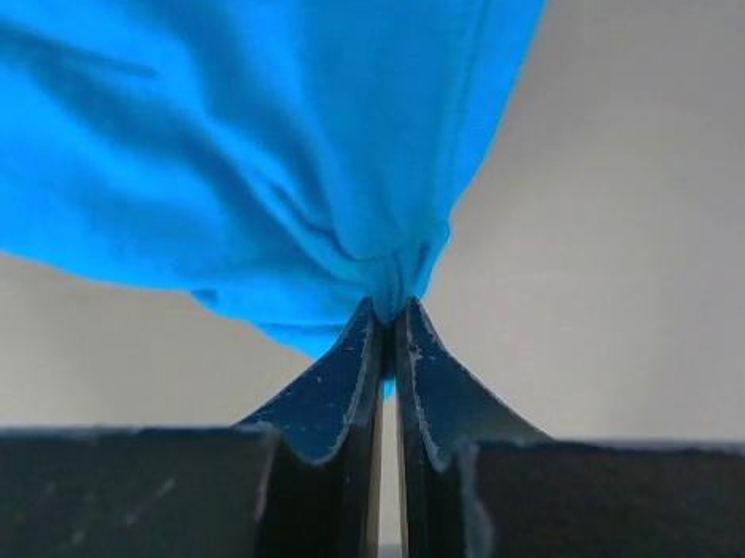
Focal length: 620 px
1. How far should you strafe to line up with the cloth near [207, 65] in centimeters? Round it.
Left 4 centimetres.
2. Suppose you drive the end effector forward by 5 centimetres. Would you still come up short of the cloth near [207, 65]?
No.
